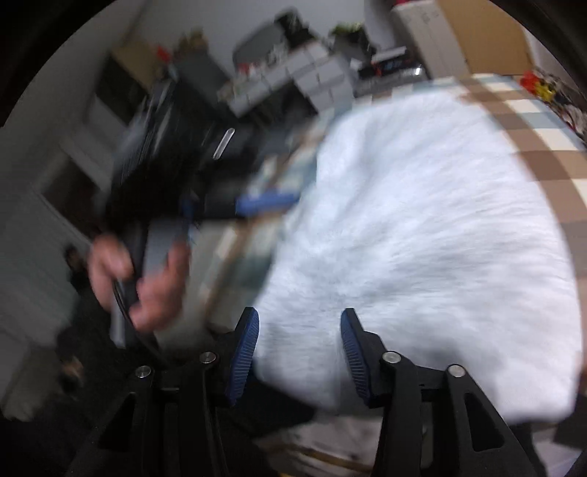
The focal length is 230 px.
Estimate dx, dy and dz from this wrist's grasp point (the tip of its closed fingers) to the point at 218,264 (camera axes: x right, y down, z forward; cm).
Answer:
(-15.0, -1.7, 27.8)

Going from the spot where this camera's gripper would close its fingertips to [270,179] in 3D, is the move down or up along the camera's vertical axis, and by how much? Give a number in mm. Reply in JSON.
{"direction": "up", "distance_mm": 208}

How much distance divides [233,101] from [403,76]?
128.1 cm

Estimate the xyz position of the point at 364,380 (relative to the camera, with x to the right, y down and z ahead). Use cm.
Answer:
(2.4, 4.5, 7.0)

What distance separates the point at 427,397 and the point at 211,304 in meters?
0.361

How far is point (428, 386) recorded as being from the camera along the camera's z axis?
0.197 feet

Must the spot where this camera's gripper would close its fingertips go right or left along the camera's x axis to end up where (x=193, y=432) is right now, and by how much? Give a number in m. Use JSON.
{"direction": "left", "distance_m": 0.028}

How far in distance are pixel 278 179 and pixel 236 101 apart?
4.892 ft

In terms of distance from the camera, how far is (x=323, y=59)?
1059 millimetres

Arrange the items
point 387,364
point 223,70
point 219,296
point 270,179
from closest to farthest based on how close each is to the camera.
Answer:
point 387,364 < point 219,296 < point 270,179 < point 223,70

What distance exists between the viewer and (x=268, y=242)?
1.216ft

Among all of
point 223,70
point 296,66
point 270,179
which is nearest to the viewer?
point 270,179

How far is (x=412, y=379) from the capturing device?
0.196 ft

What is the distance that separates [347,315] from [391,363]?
0.041 meters

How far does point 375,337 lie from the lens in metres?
0.091

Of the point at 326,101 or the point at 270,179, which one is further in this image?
the point at 326,101

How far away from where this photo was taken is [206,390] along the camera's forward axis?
0.192 ft

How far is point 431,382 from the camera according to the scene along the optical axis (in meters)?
0.062

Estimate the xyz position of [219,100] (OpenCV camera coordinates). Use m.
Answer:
(-0.668, -1.303, 1.531)

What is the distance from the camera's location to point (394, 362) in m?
0.070

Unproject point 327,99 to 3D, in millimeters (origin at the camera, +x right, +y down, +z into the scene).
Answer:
(201, -1063, 1299)

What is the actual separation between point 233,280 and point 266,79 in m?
1.577

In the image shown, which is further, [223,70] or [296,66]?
[223,70]

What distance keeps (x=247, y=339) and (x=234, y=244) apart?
0.347 m

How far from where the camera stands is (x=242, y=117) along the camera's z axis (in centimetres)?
163.4

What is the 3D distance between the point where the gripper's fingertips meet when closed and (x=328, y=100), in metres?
1.620

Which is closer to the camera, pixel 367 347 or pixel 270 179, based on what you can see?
pixel 367 347
